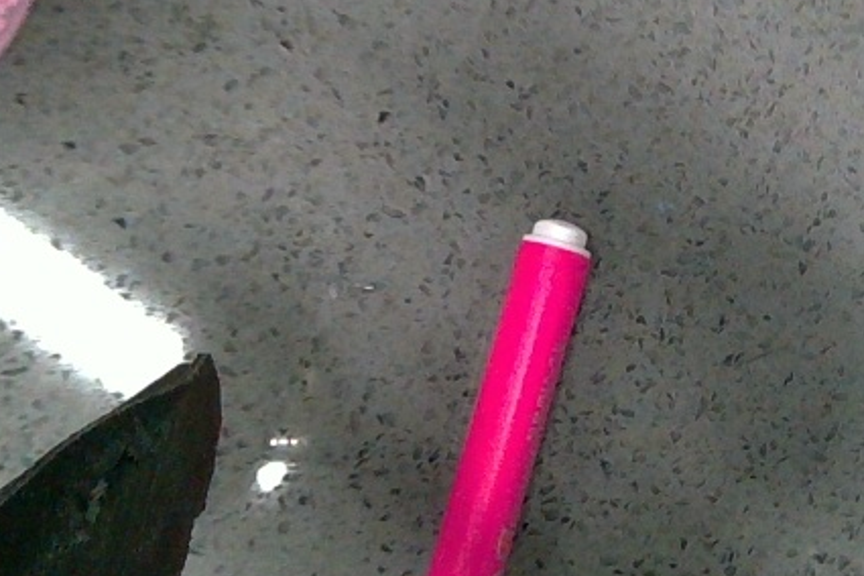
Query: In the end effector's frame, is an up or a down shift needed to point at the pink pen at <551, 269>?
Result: down
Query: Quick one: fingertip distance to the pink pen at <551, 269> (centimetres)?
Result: 6.9 cm
